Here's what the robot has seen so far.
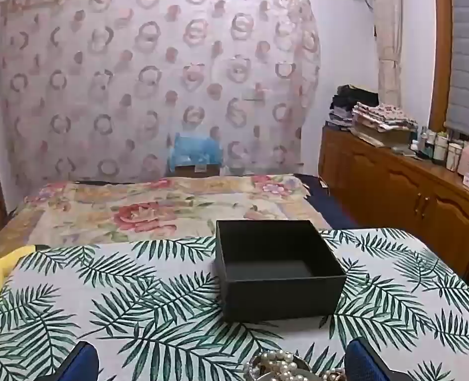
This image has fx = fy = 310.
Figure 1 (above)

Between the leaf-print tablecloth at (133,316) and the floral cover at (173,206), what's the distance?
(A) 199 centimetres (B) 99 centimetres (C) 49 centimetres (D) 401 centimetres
B
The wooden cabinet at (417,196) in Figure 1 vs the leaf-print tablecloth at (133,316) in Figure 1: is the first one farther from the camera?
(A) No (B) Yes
B
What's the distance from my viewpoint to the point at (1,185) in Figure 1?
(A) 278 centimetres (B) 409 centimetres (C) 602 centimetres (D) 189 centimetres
D
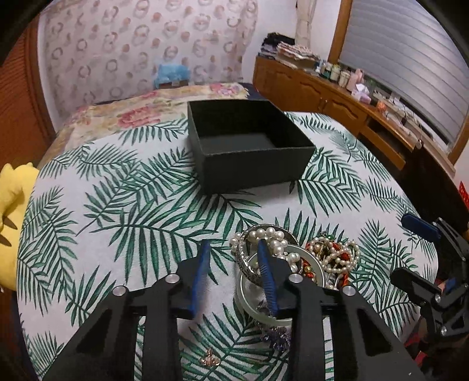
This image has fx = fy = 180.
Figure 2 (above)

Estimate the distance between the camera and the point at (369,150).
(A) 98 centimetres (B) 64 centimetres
A
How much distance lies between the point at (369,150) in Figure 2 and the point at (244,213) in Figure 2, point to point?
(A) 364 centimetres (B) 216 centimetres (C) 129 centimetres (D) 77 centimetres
C
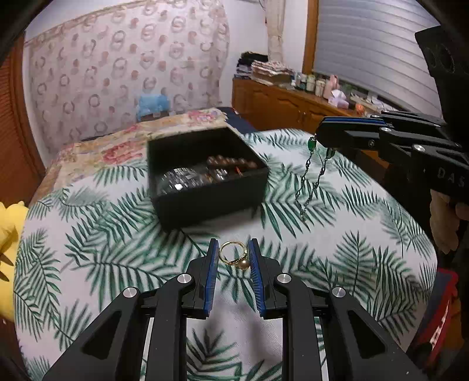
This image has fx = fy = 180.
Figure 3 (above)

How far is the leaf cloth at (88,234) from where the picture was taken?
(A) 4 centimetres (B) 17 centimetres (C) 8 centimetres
B
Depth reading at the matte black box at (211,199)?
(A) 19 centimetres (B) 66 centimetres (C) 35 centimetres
A
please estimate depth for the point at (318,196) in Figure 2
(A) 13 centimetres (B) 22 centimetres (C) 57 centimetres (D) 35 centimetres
B
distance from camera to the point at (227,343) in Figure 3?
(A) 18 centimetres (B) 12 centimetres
B
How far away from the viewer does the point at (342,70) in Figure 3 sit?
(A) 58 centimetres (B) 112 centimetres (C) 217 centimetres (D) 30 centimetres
B
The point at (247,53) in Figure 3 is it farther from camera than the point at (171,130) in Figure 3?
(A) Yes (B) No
A
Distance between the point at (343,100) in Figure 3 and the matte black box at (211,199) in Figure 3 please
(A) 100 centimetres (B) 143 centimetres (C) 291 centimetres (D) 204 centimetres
B
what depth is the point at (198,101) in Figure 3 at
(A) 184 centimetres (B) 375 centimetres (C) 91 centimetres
A
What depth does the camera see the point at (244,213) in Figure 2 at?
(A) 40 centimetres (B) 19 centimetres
B
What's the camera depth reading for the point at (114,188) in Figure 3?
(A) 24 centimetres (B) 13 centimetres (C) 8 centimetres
A
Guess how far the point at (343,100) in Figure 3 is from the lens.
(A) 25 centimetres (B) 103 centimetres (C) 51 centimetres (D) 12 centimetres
B
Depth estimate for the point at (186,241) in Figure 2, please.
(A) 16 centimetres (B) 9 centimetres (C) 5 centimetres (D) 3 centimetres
A
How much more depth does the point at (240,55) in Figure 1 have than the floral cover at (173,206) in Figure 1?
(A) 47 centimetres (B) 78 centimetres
B
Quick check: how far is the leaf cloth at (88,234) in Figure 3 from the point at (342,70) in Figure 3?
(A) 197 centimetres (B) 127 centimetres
A
